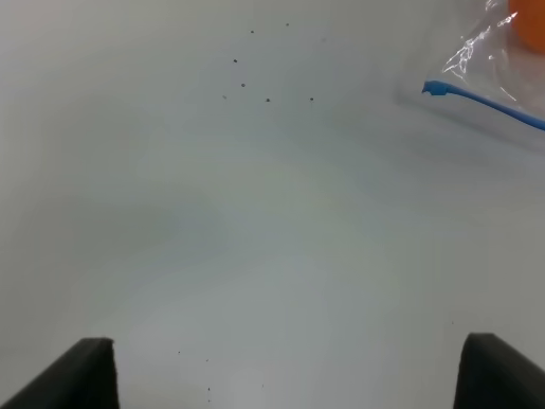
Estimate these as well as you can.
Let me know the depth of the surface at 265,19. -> About 54.0 centimeters
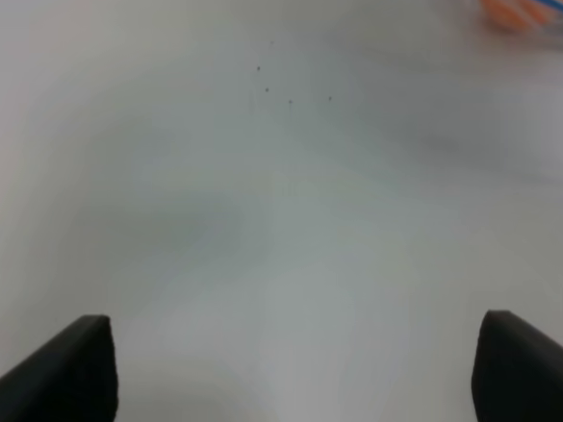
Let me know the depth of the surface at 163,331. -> About 38.1 centimeters
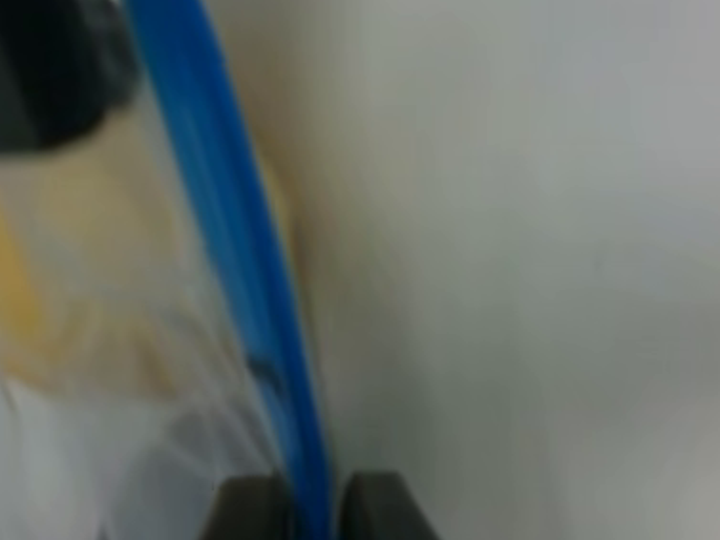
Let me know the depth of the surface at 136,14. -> About 10.3 centimeters
